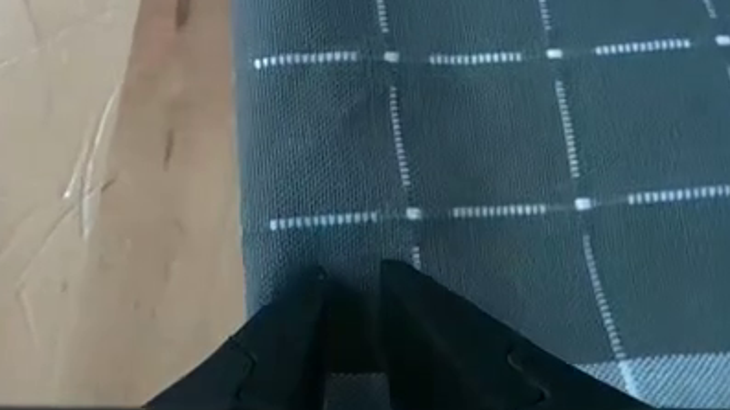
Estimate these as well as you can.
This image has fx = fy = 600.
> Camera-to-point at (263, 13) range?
116 millimetres
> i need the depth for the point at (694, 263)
119 millimetres
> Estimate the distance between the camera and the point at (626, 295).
116 millimetres
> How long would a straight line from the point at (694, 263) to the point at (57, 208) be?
124 millimetres
